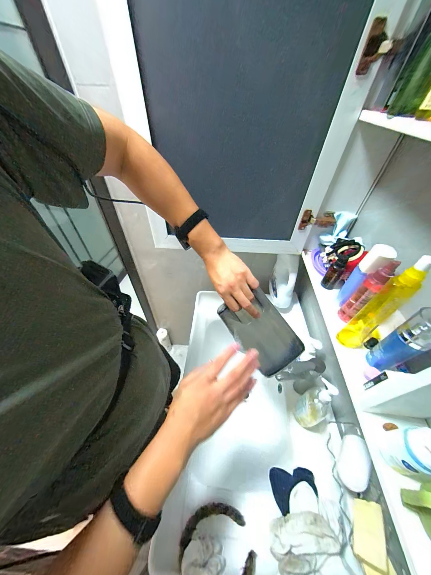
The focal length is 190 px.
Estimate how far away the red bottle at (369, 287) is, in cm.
40.1
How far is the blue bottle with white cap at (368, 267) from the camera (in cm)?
42.4
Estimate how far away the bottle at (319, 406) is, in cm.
54.6
